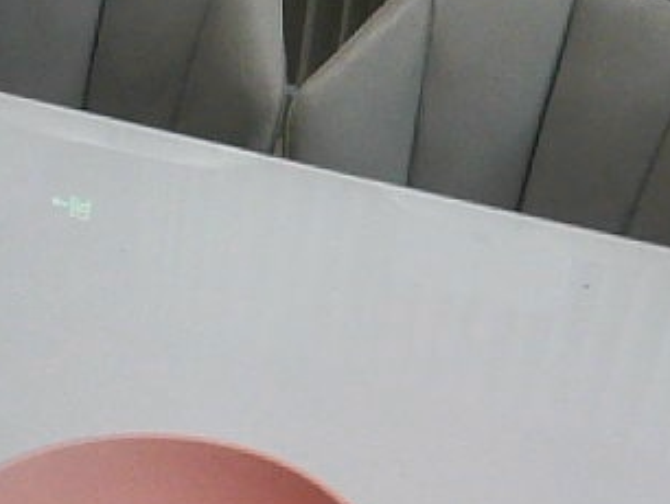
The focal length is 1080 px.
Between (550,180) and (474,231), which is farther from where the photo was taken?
(550,180)

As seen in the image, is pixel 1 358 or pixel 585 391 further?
pixel 585 391

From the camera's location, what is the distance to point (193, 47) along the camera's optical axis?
3.848 ft

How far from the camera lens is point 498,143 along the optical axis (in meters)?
1.15

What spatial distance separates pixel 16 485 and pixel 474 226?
1.720 feet

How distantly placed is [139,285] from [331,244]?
0.518ft

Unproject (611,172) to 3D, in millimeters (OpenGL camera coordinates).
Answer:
(282, 81, -1098)

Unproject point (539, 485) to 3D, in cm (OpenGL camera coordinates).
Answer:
(9.5, -10.8, -49.3)

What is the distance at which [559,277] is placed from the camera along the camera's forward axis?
749 millimetres

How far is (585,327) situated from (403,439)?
0.21 metres

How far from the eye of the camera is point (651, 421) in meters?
0.57

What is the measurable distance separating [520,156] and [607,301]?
44.5 cm

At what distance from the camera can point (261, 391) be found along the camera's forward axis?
536 mm

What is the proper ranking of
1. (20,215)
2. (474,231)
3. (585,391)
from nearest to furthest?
(585,391), (20,215), (474,231)

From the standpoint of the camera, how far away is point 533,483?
49.4 cm

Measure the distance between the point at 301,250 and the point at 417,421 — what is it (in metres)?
0.22

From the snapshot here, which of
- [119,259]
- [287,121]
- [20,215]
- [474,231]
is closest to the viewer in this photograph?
[119,259]

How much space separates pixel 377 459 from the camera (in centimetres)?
49.2

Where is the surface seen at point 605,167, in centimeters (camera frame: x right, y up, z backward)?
(27.6, 8.6, -110.3)

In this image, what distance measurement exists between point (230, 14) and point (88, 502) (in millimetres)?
846

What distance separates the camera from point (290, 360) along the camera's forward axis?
57.1 centimetres

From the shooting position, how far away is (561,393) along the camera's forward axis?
585 mm
